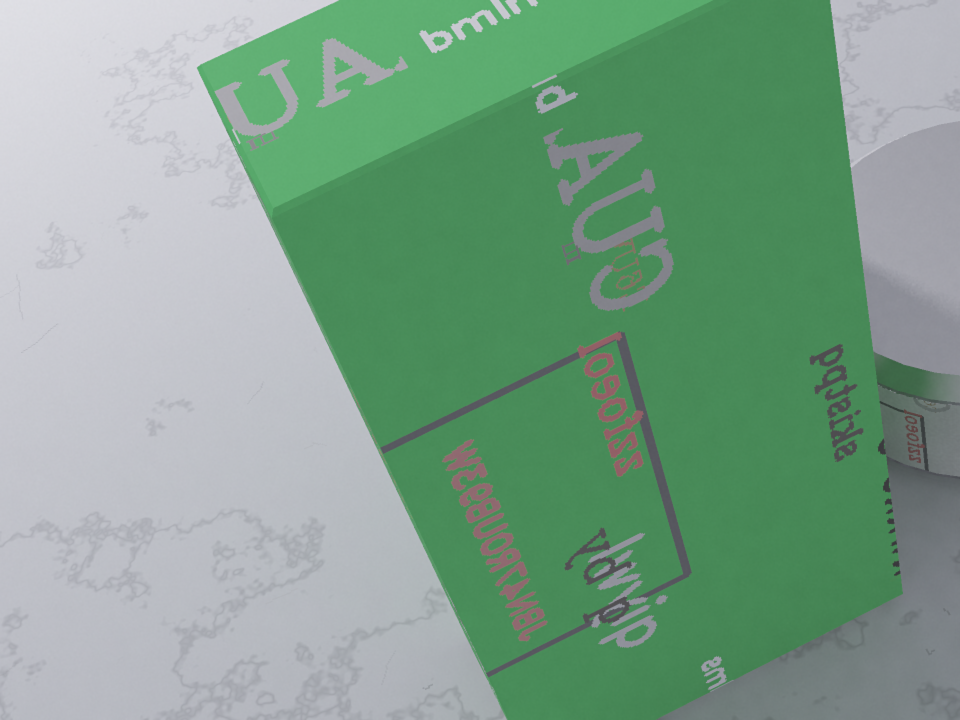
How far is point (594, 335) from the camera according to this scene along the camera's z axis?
0.28 m

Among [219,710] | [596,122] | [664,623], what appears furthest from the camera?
[219,710]

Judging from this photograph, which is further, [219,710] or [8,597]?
[8,597]

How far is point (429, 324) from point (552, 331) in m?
0.02

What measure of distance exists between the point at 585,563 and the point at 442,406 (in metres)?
0.06

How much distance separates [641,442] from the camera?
308 millimetres

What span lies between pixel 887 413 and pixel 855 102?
125 mm

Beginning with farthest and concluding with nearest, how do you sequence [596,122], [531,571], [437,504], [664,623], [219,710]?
[219,710] > [664,623] > [531,571] > [437,504] > [596,122]

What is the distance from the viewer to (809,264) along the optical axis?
11.57 inches

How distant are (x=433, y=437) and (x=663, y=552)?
6.6 centimetres

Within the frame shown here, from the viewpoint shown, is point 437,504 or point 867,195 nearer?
point 437,504

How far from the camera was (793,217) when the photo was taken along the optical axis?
285 millimetres

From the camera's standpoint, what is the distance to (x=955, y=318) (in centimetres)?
37.5

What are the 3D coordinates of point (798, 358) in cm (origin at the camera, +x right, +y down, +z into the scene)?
(5.6, 0.0, 30.9)

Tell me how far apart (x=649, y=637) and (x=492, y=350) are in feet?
0.31

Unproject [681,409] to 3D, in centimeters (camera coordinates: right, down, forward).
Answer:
(3.5, 0.9, 30.6)

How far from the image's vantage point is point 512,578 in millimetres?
319

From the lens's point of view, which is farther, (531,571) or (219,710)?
(219,710)

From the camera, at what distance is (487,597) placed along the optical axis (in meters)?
0.32

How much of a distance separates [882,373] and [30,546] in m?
0.21

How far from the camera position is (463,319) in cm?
27.1

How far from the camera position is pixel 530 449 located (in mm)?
298

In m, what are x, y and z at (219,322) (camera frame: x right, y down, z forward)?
(-0.071, -0.010, 0.480)
